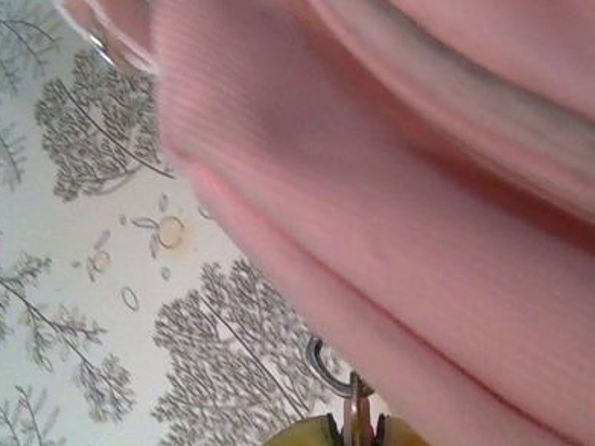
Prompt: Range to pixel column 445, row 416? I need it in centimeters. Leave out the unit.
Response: 7

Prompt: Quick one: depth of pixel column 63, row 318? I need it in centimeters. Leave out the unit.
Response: 19

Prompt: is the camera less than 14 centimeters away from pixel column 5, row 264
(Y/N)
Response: N

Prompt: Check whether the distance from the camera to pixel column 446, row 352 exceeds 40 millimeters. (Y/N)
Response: Y

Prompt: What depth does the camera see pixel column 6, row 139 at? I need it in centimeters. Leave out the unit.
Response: 22

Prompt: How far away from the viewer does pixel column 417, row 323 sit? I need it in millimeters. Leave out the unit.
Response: 77

